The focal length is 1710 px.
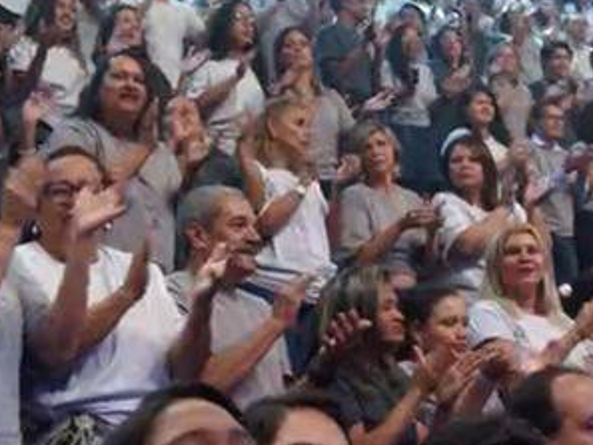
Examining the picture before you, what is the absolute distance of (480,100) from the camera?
7.70 metres

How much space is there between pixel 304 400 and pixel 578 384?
74cm

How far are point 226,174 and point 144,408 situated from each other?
3.48m

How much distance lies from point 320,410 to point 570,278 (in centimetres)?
451

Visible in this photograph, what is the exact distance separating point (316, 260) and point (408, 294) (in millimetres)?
818

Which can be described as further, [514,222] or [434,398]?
[514,222]

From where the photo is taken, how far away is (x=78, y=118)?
5.31 m

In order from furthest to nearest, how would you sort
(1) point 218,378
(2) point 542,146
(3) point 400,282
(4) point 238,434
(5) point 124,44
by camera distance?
(2) point 542,146 > (5) point 124,44 > (3) point 400,282 > (1) point 218,378 > (4) point 238,434

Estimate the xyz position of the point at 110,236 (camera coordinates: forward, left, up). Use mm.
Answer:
(5000, 546, -41)

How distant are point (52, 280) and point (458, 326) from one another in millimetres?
1443

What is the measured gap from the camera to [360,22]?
9376 millimetres

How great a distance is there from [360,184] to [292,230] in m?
0.79

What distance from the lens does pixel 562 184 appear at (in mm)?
7599

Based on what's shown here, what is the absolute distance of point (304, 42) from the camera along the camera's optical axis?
7278 mm

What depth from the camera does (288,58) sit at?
7.22 meters

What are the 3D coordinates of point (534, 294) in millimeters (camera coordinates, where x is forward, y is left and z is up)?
(5209, -717, -217)

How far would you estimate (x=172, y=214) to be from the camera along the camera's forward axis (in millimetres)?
5382

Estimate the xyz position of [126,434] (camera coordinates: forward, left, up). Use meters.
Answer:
(2.23, 0.22, -0.28)

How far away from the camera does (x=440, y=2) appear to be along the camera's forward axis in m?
12.0

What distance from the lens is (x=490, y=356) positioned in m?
4.25

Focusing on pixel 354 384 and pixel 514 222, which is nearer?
pixel 354 384

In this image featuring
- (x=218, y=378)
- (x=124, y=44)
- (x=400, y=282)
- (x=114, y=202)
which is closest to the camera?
(x=114, y=202)

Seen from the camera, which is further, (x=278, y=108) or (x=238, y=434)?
(x=278, y=108)
